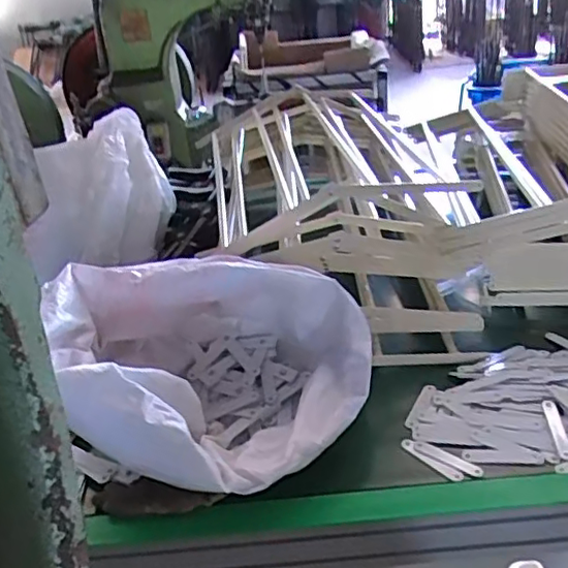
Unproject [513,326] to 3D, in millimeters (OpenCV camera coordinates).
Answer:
(365, 68, 1000)

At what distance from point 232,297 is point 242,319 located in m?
0.067

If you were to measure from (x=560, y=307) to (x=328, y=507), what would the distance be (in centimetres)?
53.2

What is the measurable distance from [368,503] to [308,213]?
0.436 metres

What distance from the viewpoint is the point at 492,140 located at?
1391 mm

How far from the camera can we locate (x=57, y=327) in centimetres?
70.2

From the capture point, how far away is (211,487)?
0.643 metres

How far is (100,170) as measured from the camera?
1069 mm

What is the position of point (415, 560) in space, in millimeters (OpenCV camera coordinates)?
(152, 319, 728)

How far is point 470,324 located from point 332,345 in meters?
0.228

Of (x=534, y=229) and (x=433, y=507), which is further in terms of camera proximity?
(x=534, y=229)

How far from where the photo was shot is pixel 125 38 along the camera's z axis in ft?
6.287

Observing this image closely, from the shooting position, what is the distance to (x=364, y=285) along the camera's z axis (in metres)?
1.049

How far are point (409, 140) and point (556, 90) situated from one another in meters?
0.367

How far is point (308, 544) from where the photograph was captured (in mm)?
712

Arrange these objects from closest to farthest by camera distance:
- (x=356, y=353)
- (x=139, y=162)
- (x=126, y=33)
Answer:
1. (x=356, y=353)
2. (x=139, y=162)
3. (x=126, y=33)

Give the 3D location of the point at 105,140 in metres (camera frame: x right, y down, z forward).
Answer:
(-0.308, -0.247, 1.101)

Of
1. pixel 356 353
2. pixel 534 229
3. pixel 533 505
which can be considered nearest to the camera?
pixel 533 505

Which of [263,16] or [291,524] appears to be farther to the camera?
[263,16]

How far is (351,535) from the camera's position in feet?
2.318

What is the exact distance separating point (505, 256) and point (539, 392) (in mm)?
223

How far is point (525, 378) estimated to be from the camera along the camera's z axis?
0.856 meters

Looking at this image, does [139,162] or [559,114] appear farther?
[559,114]
